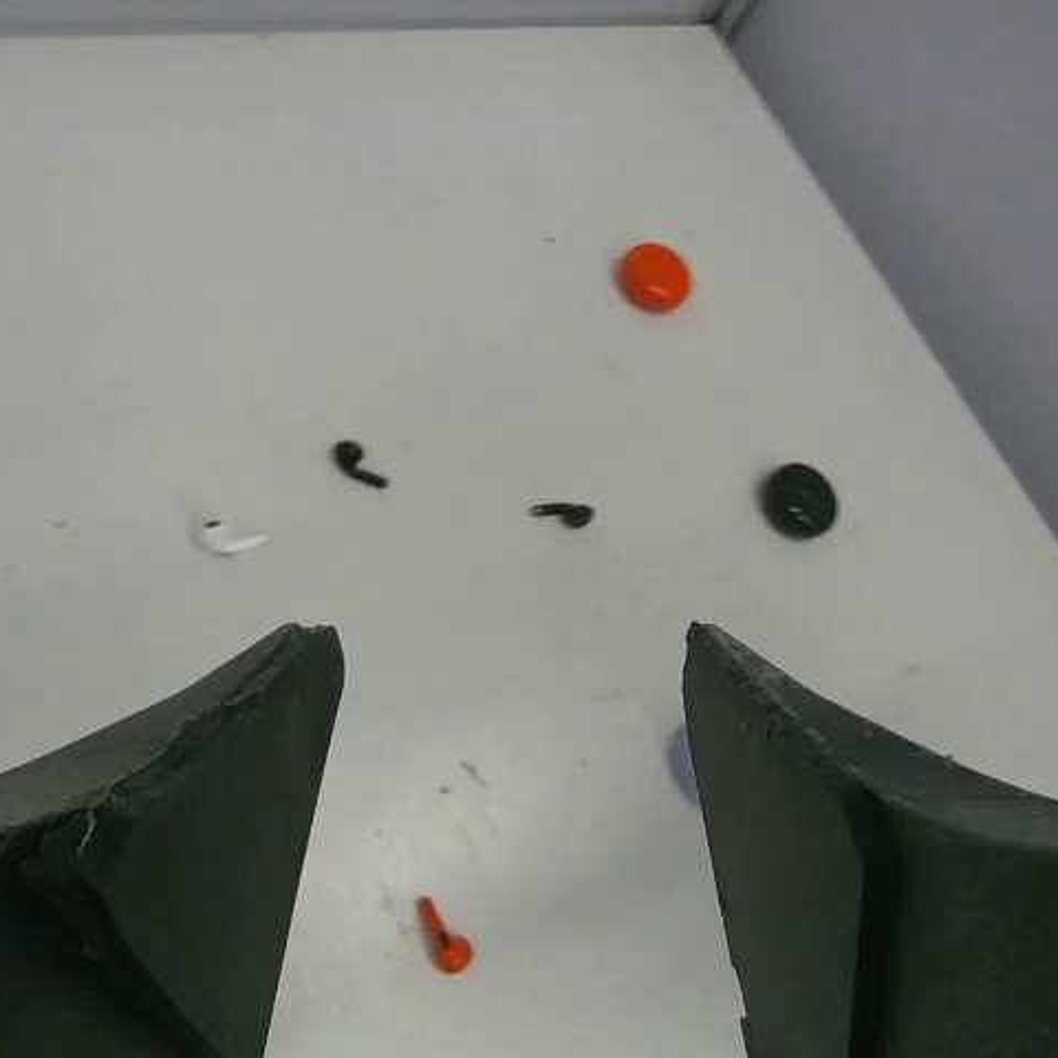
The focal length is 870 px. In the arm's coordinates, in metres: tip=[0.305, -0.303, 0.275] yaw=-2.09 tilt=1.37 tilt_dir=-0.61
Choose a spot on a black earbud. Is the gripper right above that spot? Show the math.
Black earbud: at (349, 452)
Where the gripper would land: (278, 838)
Error right in the image: about 0.010 m
Error up in the image: about 0.186 m
Image right, in the arm's axes = (cos(yaw), sin(yaw)) = (cos(-2.09), sin(-2.09)) = (-0.496, -0.868)
Image up, in the arm's axes = (-sin(yaw), cos(yaw)) = (0.868, -0.496)
Move = error right * image right + error up * image up = 0.010 * (-0.496, -0.868) + 0.186 * (0.868, -0.496) = (0.156, -0.101) m
Target = tip + move = (0.305, -0.303) + (0.156, -0.101) = (0.461, -0.404) m
Distance to move = sqrt(0.156^2 + (-0.101)^2) = 0.186 m
Lined up (within 0.02 m)? 0.186 >= 0.02, so no
